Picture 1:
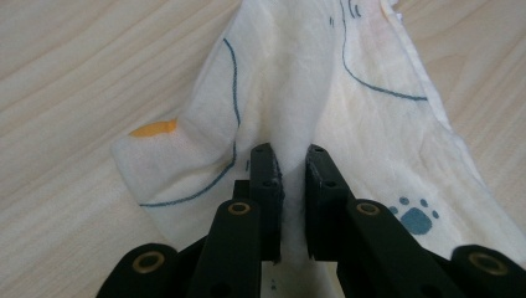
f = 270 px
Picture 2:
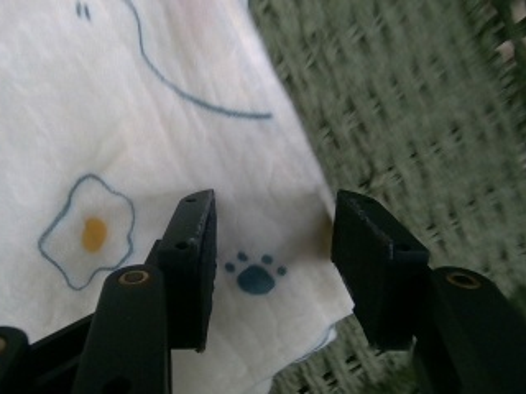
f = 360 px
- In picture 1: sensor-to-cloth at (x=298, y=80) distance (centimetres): 10.0
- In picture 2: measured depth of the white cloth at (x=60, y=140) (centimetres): 9.4
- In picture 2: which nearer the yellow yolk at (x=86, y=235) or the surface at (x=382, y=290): surface at (x=382, y=290)
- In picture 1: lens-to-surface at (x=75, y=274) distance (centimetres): 10.5
